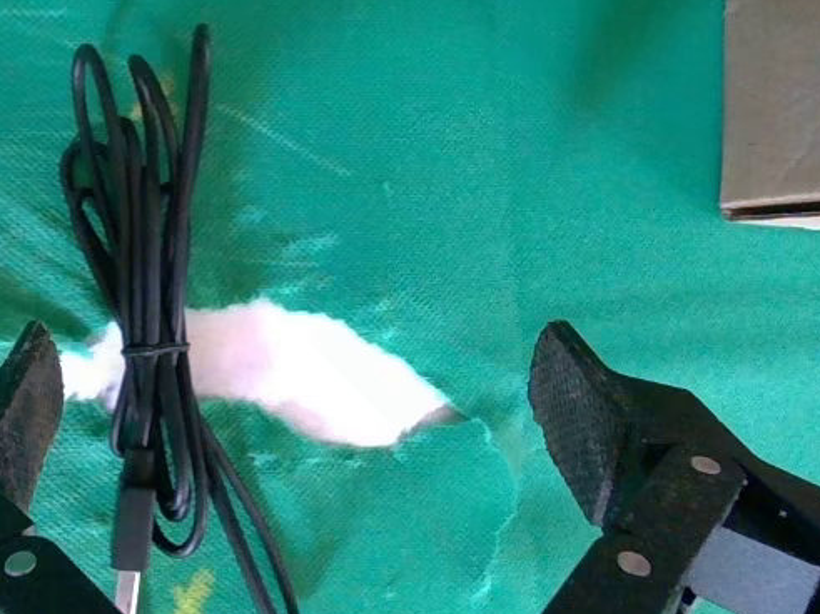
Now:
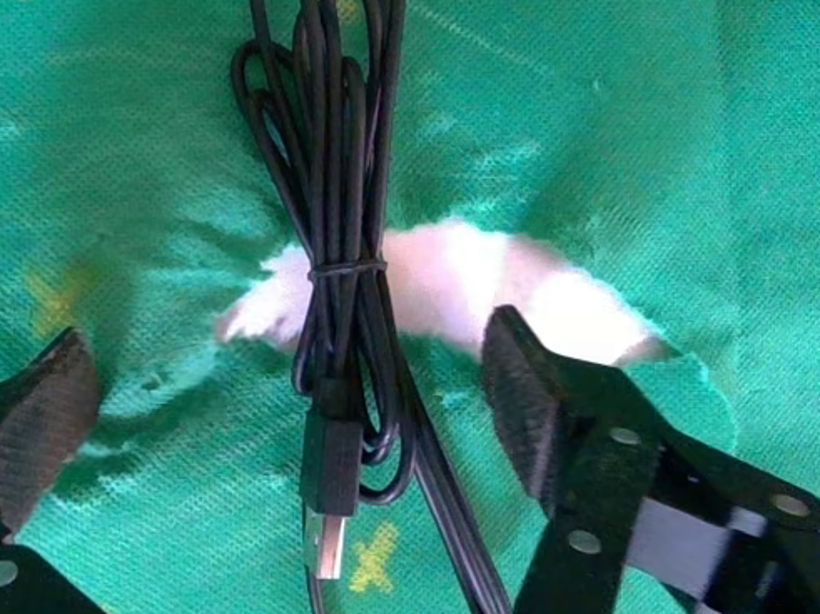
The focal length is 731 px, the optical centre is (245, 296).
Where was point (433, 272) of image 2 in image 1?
[246, 347]
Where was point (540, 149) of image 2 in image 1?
[338, 239]
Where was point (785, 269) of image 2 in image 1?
hidden
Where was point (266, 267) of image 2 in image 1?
[87, 343]
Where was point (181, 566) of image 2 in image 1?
hidden
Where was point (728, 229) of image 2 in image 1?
[513, 310]
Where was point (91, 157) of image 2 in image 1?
out of view
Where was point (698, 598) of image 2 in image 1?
on the gripper
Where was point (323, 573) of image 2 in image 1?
out of view
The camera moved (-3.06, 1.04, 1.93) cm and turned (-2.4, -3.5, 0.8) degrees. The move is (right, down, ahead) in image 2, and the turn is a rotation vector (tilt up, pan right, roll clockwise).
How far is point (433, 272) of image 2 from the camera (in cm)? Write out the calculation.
Match in image 1: (246, 347)
Lens distortion: small
Corrected for the turn = (246, 347) rotated by (2.4, 3.5, -0.8) degrees = (291, 316)
Shift in x = 291 − 433 = -142 px
Pixels from centre = 291 − 245 = 46 px
Depth = (focal length × move right − pixels from centre × move ahead) / shift = (731 × (-3.06) − 46 × 1.93) / (-142) = (-2236.86 − 88.78) / (-142) = -2325.64 / (-142) = 16.4 cm
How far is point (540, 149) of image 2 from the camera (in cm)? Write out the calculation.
Match in image 1: (338, 239)
Lens distortion: small
Corrected for the turn = (338, 239) rotated by (2.4, 3.5, -0.8) degrees = (383, 206)
Shift in x = 383 − 540 = -157 px
Pixels from centre = 383 − 245 = 138 px
Depth = (focal length × move right − pixels from centre × move ahead) / shift = (731 × (-3.06) − 138 × 1.93) / (-157) = (-2236.86 − 266.34) / (-157) = -2503.2 / (-157) = 15.9 cm
